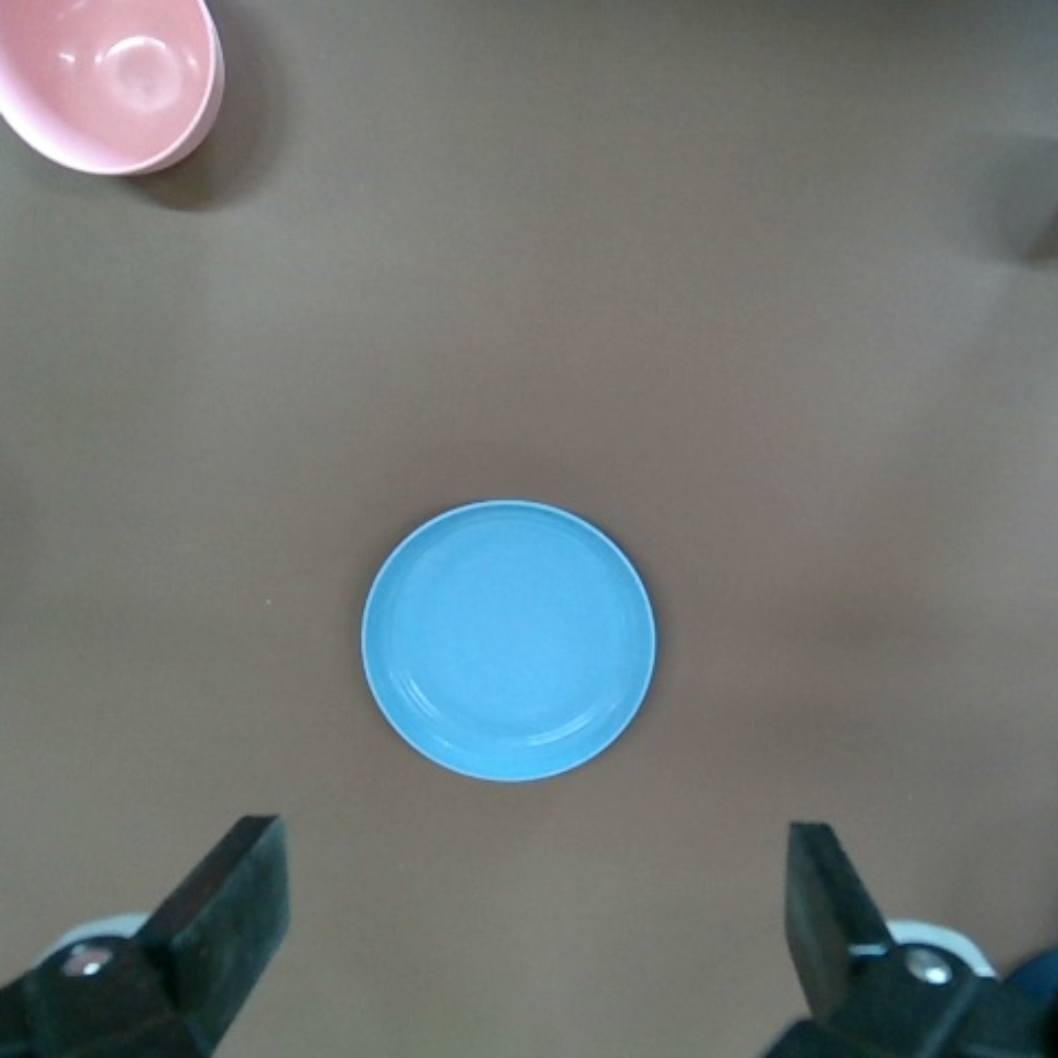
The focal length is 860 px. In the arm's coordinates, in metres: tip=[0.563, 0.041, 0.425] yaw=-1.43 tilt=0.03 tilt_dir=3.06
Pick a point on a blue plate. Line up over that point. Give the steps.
Blue plate: pixel (510, 618)
Going straight down, the gripper lands at: (583, 529)
Gap right in the picture: about -0.052 m
Gap up in the picture: about -0.064 m
Picture right, in the arm's axes = (cos(yaw), sin(yaw)) = (cos(-1.43), sin(-1.43)) = (0.140, -0.990)
Picture up, in the arm's axes = (-sin(yaw), cos(yaw)) = (0.990, 0.140)
Move = gap right * picture right + gap up * picture up = -0.052 * (0.140, -0.990) + (-0.064) * (0.990, 0.140) = (-0.071, 0.043) m
Target = tip + move = (0.563, 0.041) + (-0.071, 0.043) = (0.492, 0.084) m
Distance to move = sqrt((-0.071)^2 + 0.043^2) = 0.083 m
Lined up before the move (within 0.02 m)? 0.083 >= 0.02, so no
